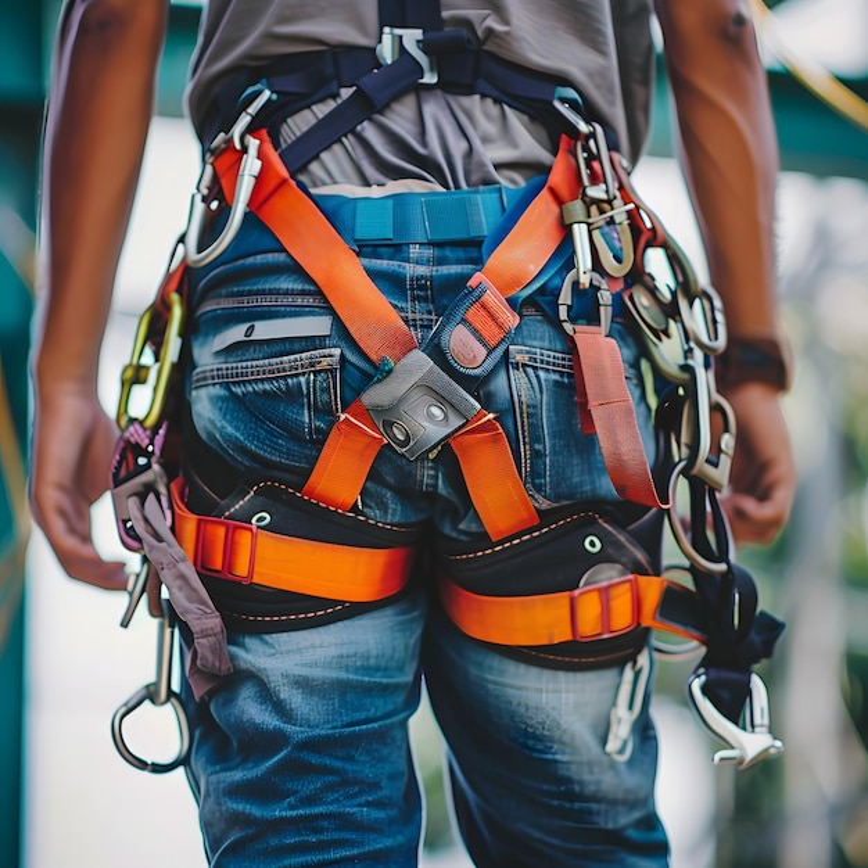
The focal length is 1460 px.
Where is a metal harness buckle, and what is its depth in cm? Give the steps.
Pixel: (418, 405)
Edge pixels: (362, 397), (476, 413)
Apparent span = √((476 − 362)² + (413 − 397)²) = 115 px
Real span ≈ 7.5 cm
Depth = focal length × real span / apparent span = 1460 × 7.5 / 115 = 95.2 cm
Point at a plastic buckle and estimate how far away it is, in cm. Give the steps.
Pixel: (226, 549)
Edge pixels: (204, 516), (247, 584)
Apparent span = √((247 − 204)² + (584 − 516)²) = 80 px
Real span ≈ 5.5 cm
Depth = focal length × real span / apparent span = 1460 × 5.5 / 80 = 100.4 cm
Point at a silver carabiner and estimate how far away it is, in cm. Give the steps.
Pixel: (240, 186)
Edge pixels: (196, 266), (265, 89)
Apparent span = √((265 − 196)² + (266 − 89)²) = 190 px
Real span ≈ 13.2 cm
Depth = focal length × real span / apparent span = 1460 × 13.2 / 190 = 101.4 cm
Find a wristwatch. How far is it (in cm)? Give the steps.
Pixel: (753, 363)
Edge pixels: (714, 365), (791, 362)
Apparent span = √((791 − 714)² + (365 − 362)²) = 77 px
Real span ≈ 6.7 cm
Depth = focal length × real span / apparent span = 1460 × 6.7 / 77 = 127.0 cm
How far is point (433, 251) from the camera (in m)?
0.987
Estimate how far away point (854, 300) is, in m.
1.696
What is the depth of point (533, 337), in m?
0.993
